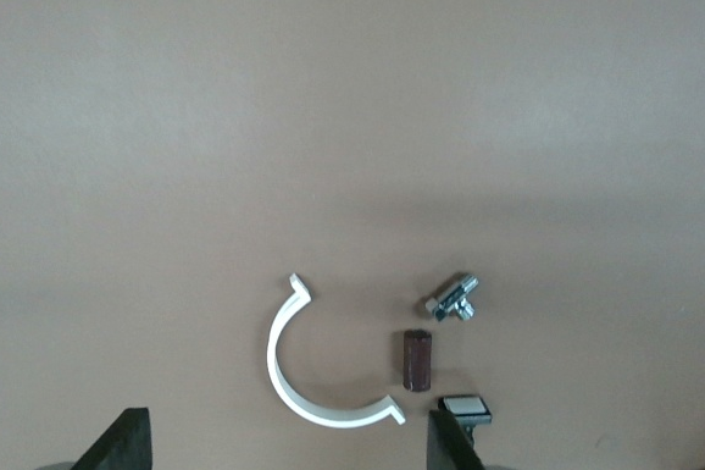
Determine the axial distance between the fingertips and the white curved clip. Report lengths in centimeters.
Approximately 33.6 centimeters
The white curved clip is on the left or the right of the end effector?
Right
